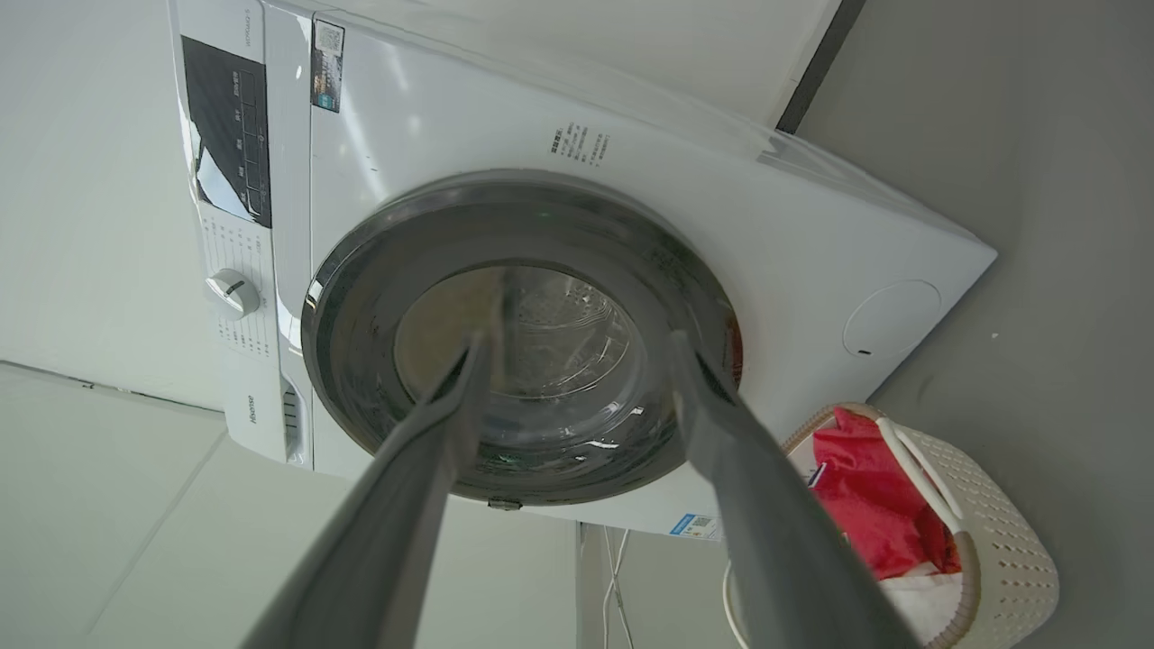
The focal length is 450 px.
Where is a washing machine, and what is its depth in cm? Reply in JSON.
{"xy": [446, 192], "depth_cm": 37.0}
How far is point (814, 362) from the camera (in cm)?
54.2
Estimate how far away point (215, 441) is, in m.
1.326
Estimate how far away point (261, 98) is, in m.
0.369
